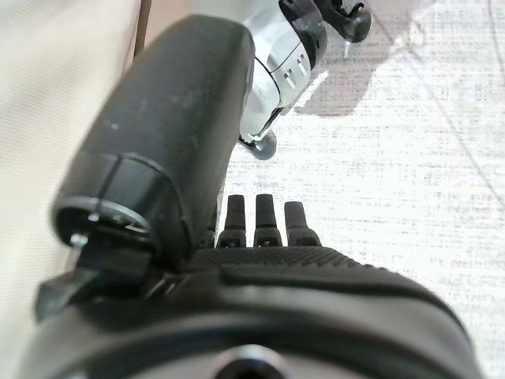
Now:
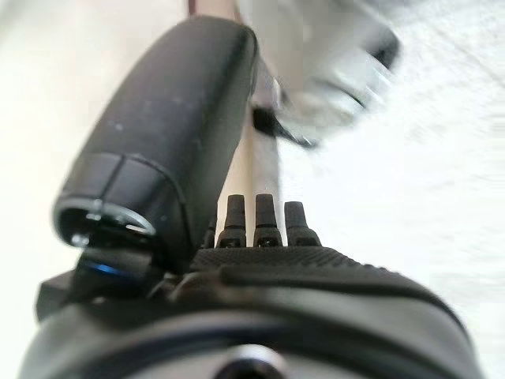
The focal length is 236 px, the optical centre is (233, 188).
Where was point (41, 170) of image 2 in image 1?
out of view
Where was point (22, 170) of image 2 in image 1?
out of view
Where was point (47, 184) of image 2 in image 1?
out of view
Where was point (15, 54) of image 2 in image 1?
out of view
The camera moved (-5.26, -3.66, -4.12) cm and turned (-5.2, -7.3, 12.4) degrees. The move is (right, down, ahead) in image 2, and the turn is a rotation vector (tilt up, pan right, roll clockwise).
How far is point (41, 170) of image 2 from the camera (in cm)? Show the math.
Same point in image 1: out of view, so can't triangulate
Estimated depth ~ 29.7 cm
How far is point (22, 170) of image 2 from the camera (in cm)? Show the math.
Same point in image 1: out of view, so can't triangulate
Estimated depth ~ 29.3 cm
